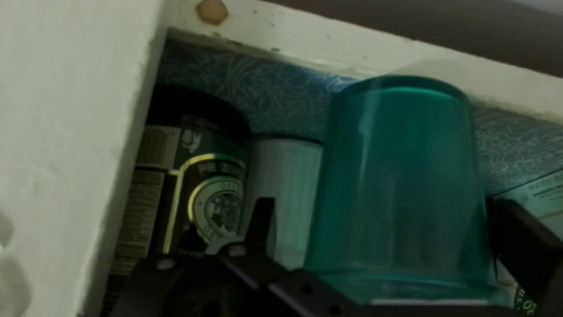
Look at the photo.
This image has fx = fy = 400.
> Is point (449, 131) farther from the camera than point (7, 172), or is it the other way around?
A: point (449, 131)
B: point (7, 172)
A
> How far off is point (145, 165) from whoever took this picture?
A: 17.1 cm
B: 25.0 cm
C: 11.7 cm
A
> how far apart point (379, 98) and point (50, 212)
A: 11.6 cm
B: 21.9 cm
A
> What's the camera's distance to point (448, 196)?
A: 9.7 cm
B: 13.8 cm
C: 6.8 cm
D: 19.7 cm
B
